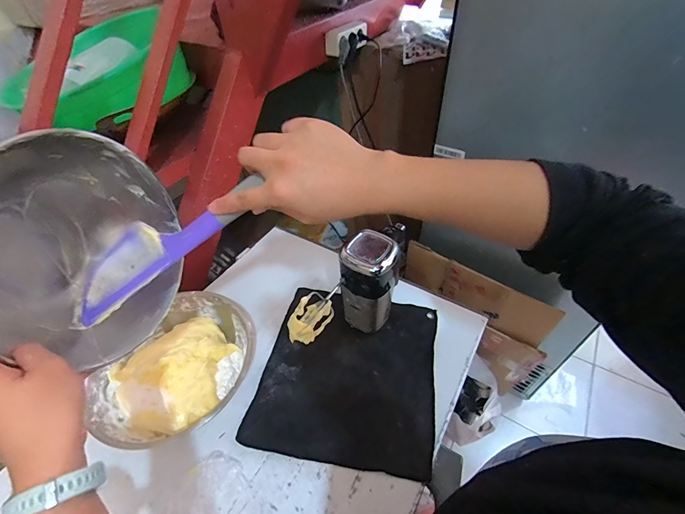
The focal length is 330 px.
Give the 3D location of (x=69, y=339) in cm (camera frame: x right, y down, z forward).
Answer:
(-28.6, 8.6, 34.7)

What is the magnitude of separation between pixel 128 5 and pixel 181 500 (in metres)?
1.436

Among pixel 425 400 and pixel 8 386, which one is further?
pixel 425 400

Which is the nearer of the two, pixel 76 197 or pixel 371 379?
pixel 76 197

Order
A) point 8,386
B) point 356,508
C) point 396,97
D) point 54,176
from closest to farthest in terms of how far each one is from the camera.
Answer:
point 8,386 < point 54,176 < point 356,508 < point 396,97

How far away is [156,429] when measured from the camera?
45.8 centimetres

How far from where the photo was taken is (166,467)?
48.4 cm

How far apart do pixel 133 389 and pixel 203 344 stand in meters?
0.107

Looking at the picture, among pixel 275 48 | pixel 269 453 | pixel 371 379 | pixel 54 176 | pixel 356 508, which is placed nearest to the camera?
pixel 54 176

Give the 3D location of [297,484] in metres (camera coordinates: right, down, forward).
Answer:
(-0.063, 0.315, 0.459)

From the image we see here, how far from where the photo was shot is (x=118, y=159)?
0.354m

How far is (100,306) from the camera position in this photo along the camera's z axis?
0.355 meters

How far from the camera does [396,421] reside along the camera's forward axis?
19.86 inches

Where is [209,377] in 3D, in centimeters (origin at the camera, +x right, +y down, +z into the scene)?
(-20.0, 18.1, 49.7)

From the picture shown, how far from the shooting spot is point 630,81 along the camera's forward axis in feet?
1.428

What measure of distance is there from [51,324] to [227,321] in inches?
10.70

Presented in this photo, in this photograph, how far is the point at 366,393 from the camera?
539mm

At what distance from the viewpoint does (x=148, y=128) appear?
0.599 meters

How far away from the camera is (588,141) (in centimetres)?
66.6

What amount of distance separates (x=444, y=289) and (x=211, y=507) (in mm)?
804

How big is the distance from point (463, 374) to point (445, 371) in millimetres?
29

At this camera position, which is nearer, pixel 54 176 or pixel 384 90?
pixel 54 176

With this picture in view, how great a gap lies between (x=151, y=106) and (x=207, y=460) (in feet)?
1.945
